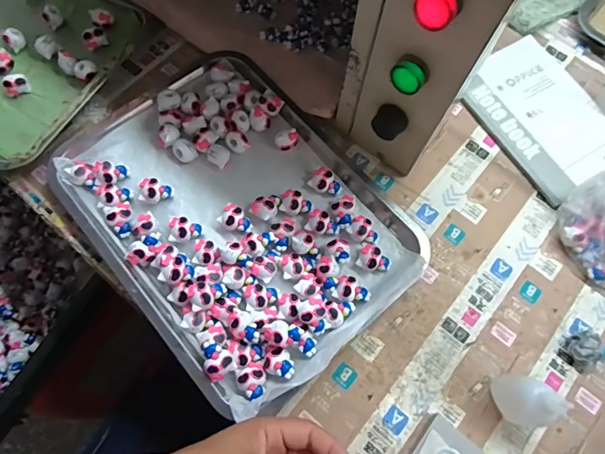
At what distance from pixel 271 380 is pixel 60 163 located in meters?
0.309

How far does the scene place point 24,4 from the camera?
20.78 inches

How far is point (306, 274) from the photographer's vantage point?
1.318 feet

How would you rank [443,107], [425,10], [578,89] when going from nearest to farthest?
1. [425,10]
2. [443,107]
3. [578,89]

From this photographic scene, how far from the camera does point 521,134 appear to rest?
0.478m

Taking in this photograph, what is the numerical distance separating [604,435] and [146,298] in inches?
17.64

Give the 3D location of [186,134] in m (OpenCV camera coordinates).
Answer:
(-0.128, -0.102, 0.454)

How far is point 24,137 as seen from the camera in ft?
1.526

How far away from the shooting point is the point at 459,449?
363 millimetres

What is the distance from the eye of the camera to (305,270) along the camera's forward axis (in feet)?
1.327

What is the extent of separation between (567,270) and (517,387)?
0.157 metres

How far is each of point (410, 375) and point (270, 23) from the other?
0.431m

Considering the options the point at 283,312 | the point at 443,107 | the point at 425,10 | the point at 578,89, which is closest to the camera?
the point at 425,10

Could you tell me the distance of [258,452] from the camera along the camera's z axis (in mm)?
302

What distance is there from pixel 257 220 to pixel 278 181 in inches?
2.11

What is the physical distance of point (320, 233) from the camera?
1.392 feet

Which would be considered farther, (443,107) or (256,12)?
(256,12)

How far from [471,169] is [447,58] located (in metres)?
0.192

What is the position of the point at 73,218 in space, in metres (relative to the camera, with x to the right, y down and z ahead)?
(-0.234, -0.009, 0.420)

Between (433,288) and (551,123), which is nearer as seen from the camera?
(433,288)

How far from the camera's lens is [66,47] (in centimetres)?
49.7

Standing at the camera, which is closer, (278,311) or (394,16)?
(394,16)

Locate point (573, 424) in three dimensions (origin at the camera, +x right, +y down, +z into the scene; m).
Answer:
(0.254, 0.186, 0.382)
